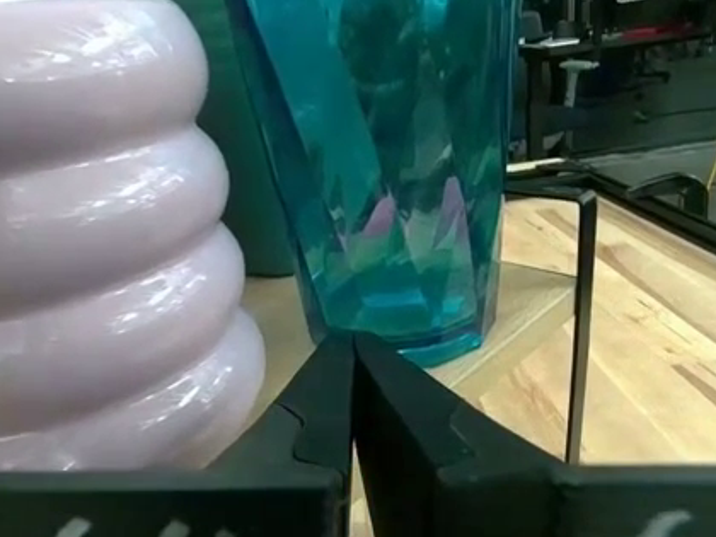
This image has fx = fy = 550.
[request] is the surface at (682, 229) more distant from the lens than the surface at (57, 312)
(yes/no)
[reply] yes
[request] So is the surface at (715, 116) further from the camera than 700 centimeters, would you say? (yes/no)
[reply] no
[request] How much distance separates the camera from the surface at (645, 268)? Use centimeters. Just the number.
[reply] 54.5
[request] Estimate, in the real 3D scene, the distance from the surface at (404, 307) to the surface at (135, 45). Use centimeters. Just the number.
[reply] 10.0
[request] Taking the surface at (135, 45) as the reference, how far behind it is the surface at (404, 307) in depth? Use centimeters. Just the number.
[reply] 6.7
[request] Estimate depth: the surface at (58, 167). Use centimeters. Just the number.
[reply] 9.2
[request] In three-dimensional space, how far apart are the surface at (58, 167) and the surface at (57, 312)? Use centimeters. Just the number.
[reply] 2.6
